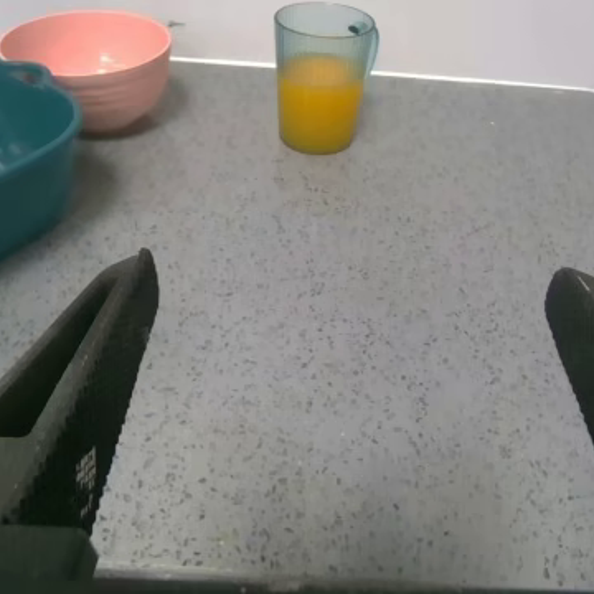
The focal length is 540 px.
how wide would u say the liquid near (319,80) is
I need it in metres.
~0.070 metres
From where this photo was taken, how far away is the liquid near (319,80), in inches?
~17.4 inches
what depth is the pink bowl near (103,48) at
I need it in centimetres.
~53.3 centimetres
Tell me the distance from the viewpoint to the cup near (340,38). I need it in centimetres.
~41.9 centimetres
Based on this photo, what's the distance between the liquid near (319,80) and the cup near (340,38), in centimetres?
~3.6 centimetres
